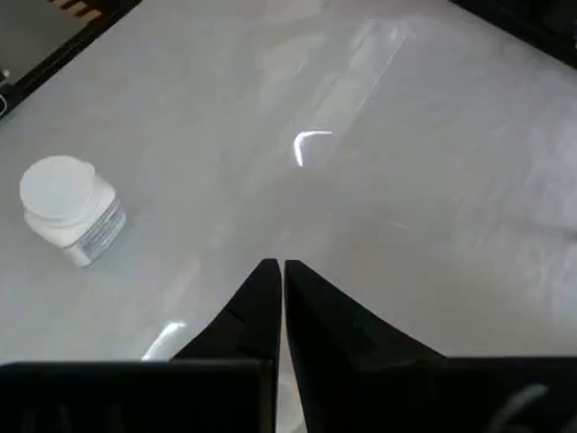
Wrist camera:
[request] Estimate how far from the lens pixel column 315, row 25 is. (in millimetres) A rough figure will do. Number only.
[reply] 401
[request] Where in the image can you see the white-capped bottle?
[reply] column 67, row 215
[request] Need the camera-distance difference: pixel column 427, row 65 minus pixel column 228, row 75. (in millimetres) A rough figure will do. Number only.
[reply] 57
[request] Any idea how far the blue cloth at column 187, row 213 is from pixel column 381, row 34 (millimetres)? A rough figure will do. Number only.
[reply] No blue cloth in this image
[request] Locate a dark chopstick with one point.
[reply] Not in view
